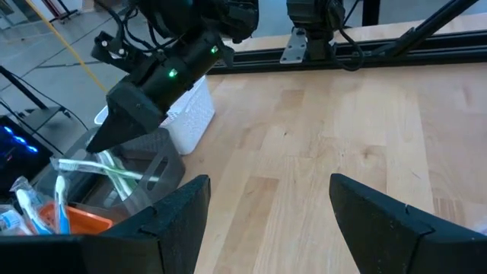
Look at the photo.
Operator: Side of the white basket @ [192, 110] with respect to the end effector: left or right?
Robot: Left
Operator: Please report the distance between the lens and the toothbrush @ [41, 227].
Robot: 33.5 cm
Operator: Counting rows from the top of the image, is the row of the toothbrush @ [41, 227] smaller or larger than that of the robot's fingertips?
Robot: Larger
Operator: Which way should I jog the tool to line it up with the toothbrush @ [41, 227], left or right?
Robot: Left
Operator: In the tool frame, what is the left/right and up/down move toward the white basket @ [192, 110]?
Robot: 10.4 cm left and 4.4 cm down
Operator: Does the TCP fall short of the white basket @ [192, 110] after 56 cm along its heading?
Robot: No
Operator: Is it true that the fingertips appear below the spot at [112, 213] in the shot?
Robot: No
